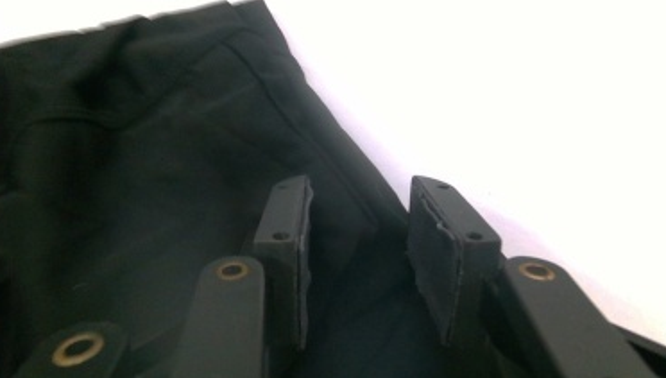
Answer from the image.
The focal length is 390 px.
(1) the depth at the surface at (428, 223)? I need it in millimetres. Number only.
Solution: 92
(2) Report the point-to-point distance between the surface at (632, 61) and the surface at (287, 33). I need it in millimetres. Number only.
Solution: 164
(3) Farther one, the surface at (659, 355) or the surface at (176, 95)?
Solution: surface at (176, 95)
